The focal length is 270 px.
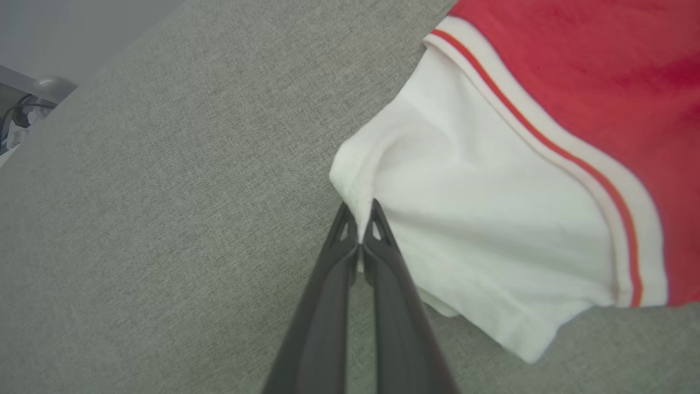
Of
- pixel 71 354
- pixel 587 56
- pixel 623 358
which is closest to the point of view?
pixel 623 358

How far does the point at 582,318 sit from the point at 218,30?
254 millimetres

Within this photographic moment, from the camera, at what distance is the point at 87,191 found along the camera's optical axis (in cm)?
16.7

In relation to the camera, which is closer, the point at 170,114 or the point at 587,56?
the point at 587,56

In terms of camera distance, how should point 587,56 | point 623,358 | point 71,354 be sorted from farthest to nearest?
1. point 71,354
2. point 587,56
3. point 623,358

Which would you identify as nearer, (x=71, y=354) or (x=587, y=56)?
(x=587, y=56)

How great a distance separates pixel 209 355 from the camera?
134mm

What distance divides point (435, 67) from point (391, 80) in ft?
0.077

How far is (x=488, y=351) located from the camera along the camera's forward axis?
114mm

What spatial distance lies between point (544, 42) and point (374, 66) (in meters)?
0.087

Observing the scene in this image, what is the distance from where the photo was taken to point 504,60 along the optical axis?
0.425 ft

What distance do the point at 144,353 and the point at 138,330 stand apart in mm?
13

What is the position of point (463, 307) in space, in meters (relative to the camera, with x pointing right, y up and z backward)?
(0.050, -0.053, -0.116)

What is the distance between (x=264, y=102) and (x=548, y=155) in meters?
0.147

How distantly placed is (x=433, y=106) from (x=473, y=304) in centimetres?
9.5

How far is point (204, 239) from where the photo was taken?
14.3 centimetres

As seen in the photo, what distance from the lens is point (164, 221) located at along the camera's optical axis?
0.150 m

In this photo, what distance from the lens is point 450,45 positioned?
0.133 m

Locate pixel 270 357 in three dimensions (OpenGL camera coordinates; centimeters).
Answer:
(-3.8, -8.3, -12.8)

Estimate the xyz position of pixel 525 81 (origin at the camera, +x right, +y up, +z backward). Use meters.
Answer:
(0.086, 0.052, -0.127)

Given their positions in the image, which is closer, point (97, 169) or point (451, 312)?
point (451, 312)

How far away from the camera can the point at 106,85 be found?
18.7 cm

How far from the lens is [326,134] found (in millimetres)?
141
